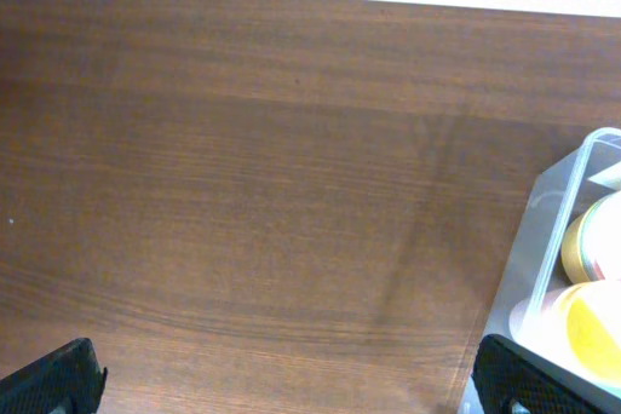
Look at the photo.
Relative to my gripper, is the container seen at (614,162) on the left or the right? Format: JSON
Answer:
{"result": "right"}
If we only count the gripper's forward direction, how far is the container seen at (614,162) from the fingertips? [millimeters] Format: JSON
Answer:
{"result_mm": 281}
